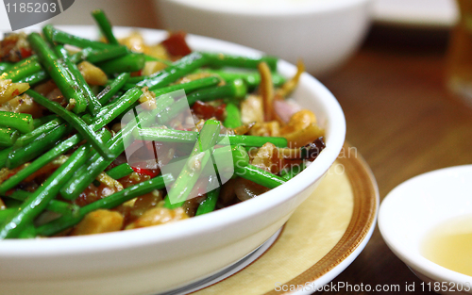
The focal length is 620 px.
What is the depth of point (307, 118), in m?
0.275
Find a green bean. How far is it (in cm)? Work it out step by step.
Position in the image: (193, 136)
Endpoints: (133, 134), (286, 141)
Size in pixels = sqrt((286 - 133)^2 + (141 - 134)^2) = 153 px
Physical size ≈ 5.7 cm
Depth = focal length * physical size / size in pixels = 620 * 5.7 / 153 = 23.1 cm
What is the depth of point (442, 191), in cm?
26.5
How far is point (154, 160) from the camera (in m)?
0.233
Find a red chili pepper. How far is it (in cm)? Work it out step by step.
Position in the image: (209, 110)
Endpoints: (192, 107), (224, 113)
Size in pixels = sqrt((224 - 192)^2 + (113 - 107)^2) = 33 px
Physical size ≈ 1.4 cm
Depth = focal length * physical size / size in pixels = 620 * 1.4 / 33 = 26.3 cm
